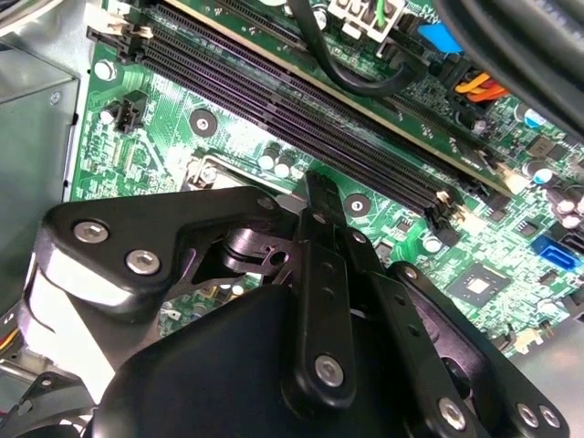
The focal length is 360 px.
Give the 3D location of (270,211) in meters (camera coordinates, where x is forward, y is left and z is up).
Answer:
(0.111, 0.006, 0.002)

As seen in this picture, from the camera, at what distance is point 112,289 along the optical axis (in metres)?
0.065

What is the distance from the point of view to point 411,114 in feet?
0.399

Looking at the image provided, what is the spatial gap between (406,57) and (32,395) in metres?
0.209

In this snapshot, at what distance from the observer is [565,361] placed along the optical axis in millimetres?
184

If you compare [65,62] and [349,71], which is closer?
[349,71]

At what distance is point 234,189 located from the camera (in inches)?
4.36

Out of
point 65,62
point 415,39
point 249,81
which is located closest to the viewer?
point 415,39

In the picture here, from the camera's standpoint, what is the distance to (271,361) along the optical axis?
0.069 metres

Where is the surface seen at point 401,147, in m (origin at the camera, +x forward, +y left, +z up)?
(0.140, -0.043, 0.027)

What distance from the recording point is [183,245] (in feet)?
0.283

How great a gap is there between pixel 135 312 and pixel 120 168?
0.119 metres

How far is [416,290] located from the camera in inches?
4.43

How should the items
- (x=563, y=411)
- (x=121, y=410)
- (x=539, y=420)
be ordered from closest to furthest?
(x=121, y=410)
(x=539, y=420)
(x=563, y=411)

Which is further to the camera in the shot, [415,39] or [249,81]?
[249,81]

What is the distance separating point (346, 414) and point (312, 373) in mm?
11

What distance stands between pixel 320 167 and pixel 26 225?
146 mm

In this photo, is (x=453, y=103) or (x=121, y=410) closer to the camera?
(x=121, y=410)

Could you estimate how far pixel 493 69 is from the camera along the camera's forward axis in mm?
73

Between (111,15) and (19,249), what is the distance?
0.128 metres

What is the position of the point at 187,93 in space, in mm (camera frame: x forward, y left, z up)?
(145, 42, 50)

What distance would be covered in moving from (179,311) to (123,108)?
0.124 m

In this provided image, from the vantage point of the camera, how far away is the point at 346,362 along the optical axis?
6.8cm
